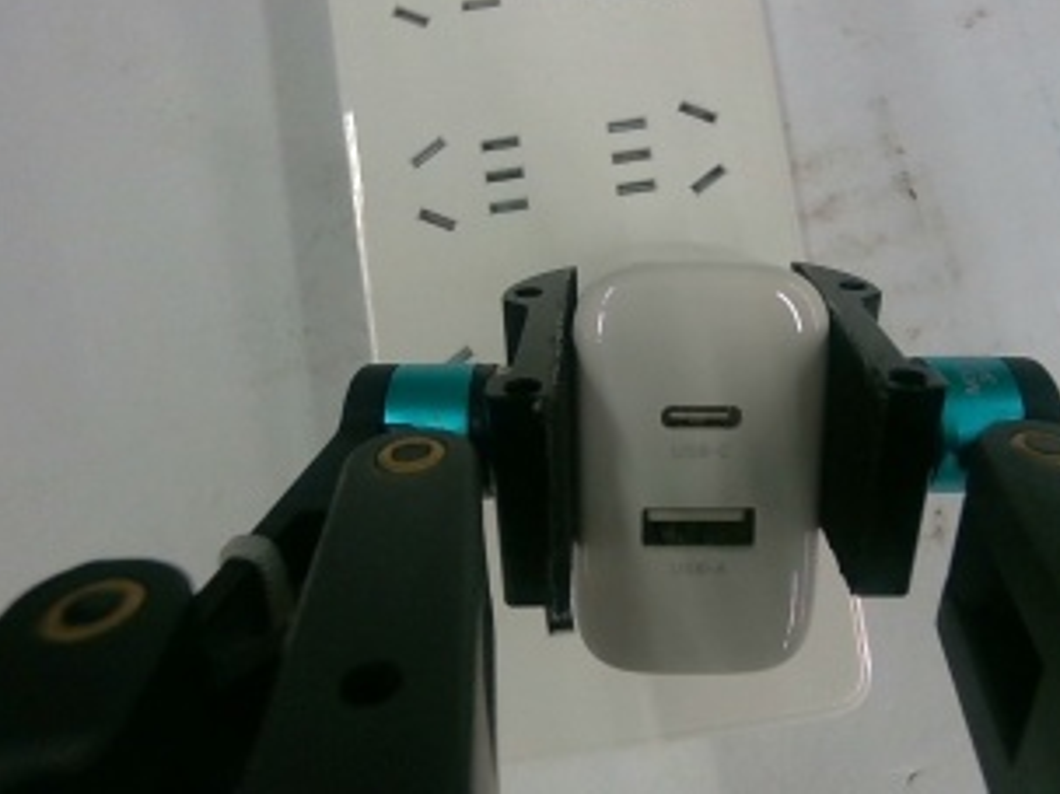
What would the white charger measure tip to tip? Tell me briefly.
It measures roughly 5 cm.
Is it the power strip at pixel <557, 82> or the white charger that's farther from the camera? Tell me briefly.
Probably the power strip.
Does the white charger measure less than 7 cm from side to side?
yes
